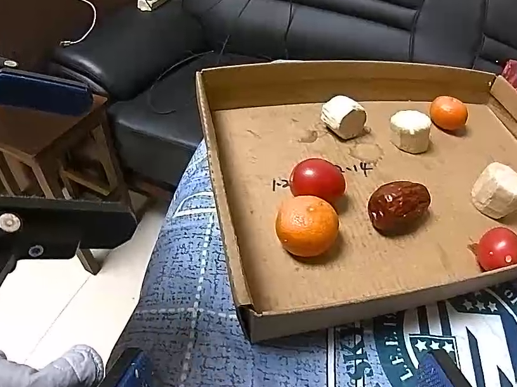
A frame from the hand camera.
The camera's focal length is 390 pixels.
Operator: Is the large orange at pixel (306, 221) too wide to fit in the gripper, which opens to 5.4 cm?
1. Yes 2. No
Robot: 2
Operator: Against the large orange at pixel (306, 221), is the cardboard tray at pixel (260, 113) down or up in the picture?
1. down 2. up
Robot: 2
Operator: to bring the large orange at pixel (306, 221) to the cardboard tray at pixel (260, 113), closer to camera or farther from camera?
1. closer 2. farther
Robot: 2
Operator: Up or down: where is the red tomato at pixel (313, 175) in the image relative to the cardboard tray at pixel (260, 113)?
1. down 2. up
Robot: 1
